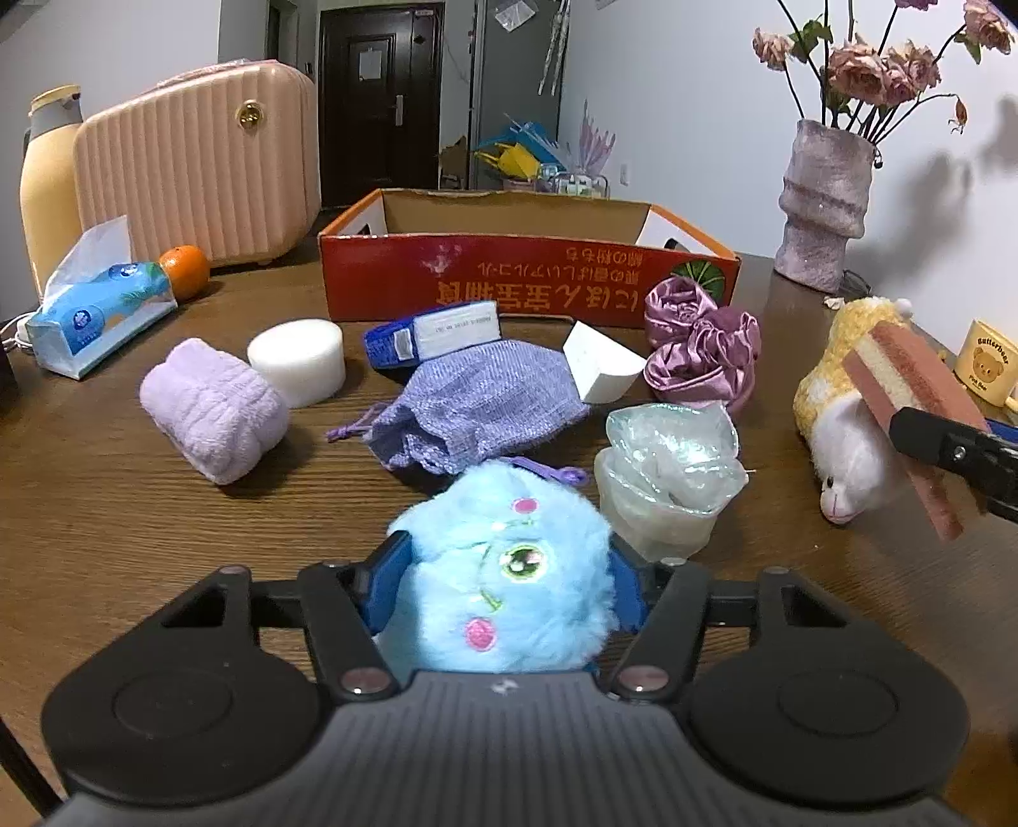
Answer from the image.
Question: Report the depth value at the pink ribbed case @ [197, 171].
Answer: 37 cm or so.

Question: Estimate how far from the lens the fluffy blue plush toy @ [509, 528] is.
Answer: Around 13 cm.

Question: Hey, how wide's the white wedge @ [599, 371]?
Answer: My estimate is 4 cm.

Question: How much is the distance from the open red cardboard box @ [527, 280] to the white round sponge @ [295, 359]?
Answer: 18 cm

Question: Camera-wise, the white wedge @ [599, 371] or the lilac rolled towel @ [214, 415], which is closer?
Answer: Should be the lilac rolled towel.

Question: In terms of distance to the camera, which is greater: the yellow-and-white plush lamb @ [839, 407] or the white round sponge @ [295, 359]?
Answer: That's the white round sponge.

